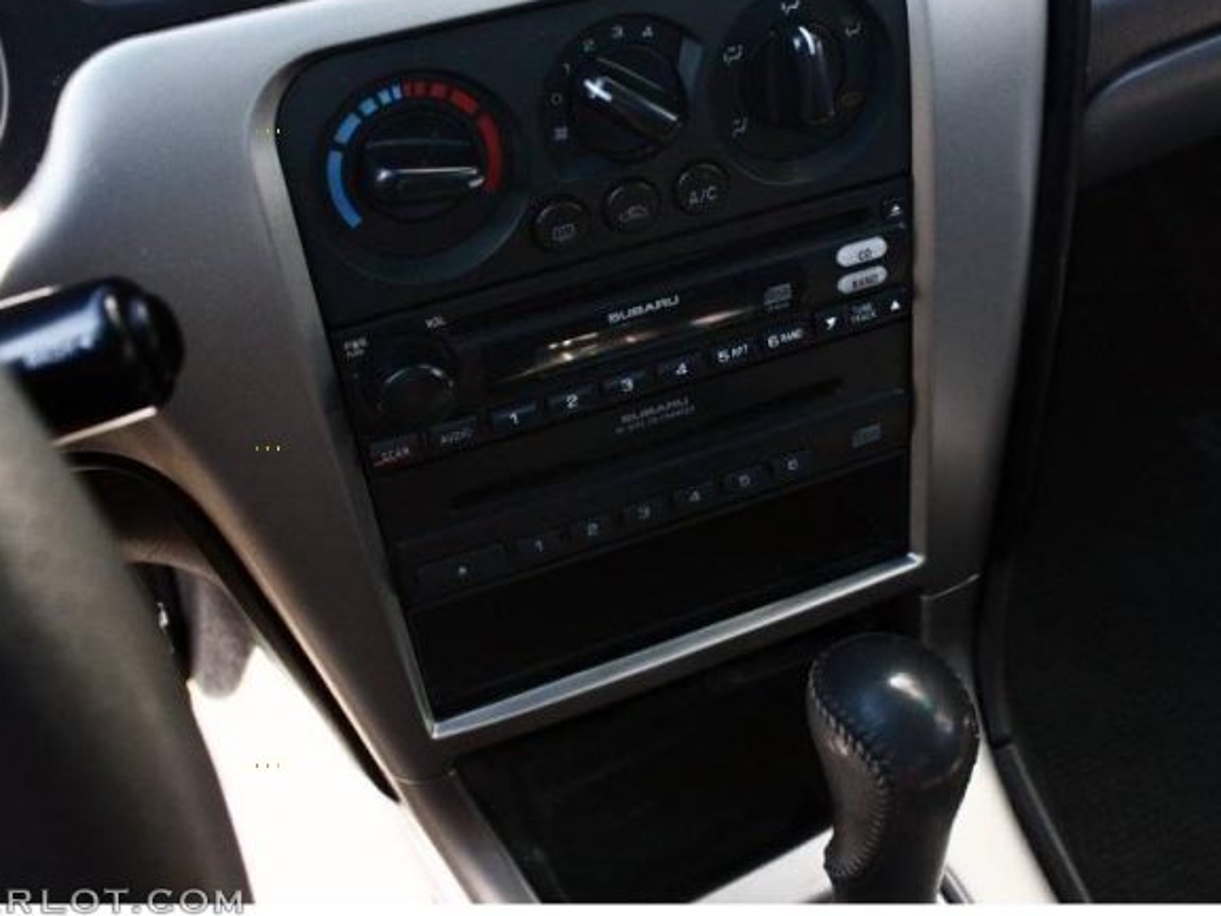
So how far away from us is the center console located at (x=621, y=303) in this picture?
77.7 centimeters.

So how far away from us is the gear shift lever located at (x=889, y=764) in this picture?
73.0 centimeters.

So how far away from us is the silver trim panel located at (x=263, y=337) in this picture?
73.1 centimeters.

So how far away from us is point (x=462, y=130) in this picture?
72.3 centimeters.

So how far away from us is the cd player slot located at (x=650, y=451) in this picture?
82.6 centimeters.

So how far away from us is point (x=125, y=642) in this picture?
55.0 centimeters.

